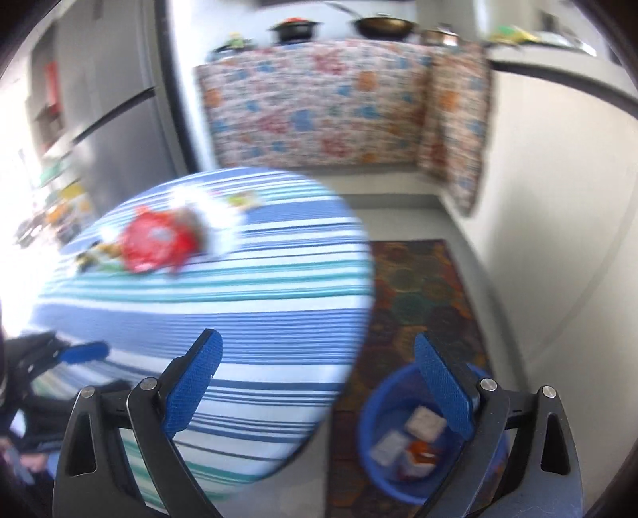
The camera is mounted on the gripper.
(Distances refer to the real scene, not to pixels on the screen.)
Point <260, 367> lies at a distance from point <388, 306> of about 61.4 centimeters.
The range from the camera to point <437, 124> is 71.8 centimeters.
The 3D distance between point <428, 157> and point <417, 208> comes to 31.8 centimeters.
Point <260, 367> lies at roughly 17.3 centimeters from the camera.
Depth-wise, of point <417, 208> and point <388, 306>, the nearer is point <388, 306>.
